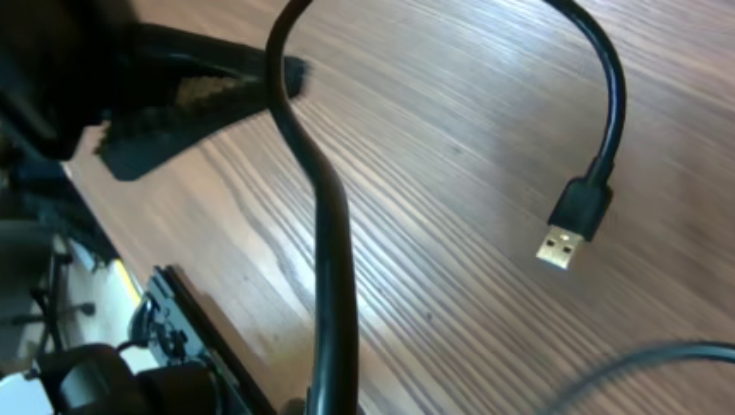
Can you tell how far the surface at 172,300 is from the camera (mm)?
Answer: about 515 mm
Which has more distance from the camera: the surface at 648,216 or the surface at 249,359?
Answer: the surface at 249,359
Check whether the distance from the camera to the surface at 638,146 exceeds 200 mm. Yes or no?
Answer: yes
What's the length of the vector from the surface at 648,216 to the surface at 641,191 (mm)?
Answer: about 14 mm
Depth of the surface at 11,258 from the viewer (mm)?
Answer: about 2370 mm
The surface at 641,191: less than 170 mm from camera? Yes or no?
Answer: no
